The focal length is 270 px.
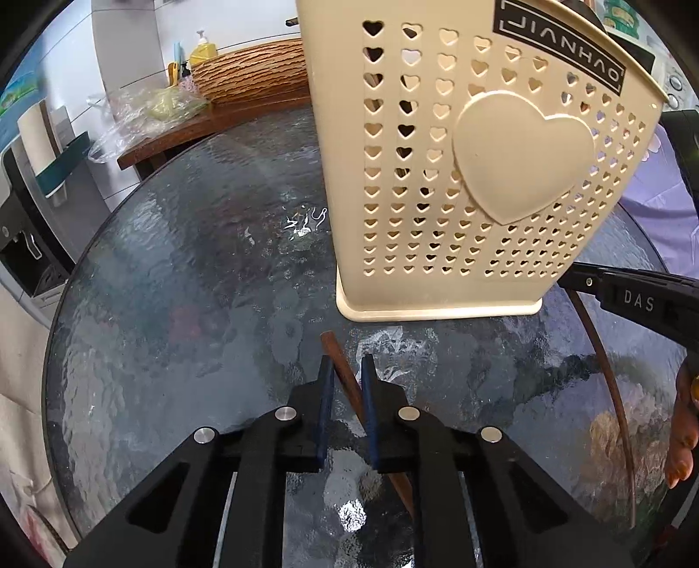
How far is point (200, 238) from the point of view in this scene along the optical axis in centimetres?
19.6

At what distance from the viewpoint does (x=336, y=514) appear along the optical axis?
0.089 metres

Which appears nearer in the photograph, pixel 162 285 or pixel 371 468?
pixel 371 468

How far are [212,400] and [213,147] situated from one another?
36.5cm

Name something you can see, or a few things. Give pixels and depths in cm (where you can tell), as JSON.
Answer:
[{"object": "glass table", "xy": [175, 284]}, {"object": "cream holder", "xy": [472, 175], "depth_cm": 7.0}]

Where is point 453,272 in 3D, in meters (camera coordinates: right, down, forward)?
(0.047, -0.009, 0.113)

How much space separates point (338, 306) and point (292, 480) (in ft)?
0.308

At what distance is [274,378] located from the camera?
129mm

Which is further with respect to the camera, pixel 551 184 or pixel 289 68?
pixel 289 68

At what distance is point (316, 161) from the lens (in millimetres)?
261

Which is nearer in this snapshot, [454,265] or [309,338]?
[454,265]

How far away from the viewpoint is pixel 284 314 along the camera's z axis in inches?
5.94

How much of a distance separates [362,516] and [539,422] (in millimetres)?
102

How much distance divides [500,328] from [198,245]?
0.225 meters

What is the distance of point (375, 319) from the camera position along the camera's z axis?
14.2 centimetres

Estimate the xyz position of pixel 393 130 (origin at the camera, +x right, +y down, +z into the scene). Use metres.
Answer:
(0.012, -0.043, 0.061)

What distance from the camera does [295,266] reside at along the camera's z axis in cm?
17.2

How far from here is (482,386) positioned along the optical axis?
0.121 m
